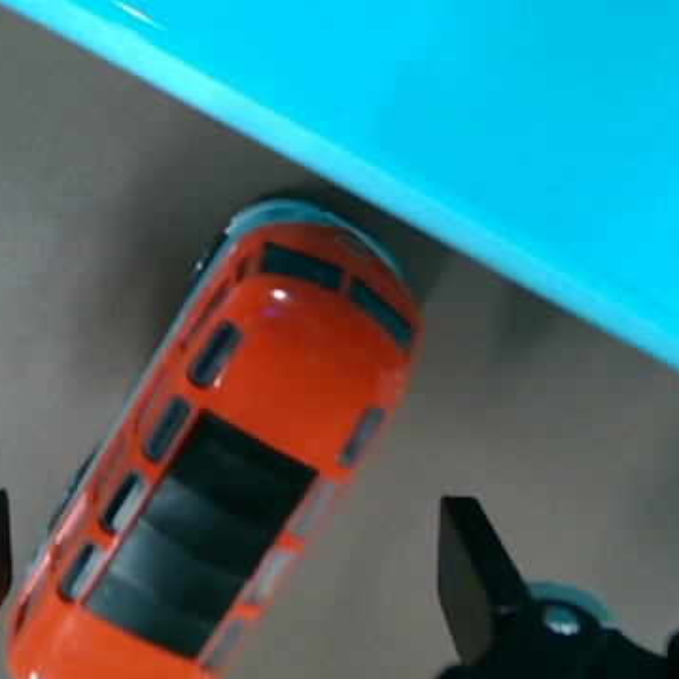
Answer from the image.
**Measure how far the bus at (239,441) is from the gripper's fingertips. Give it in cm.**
Roughly 2.8 centimetres.

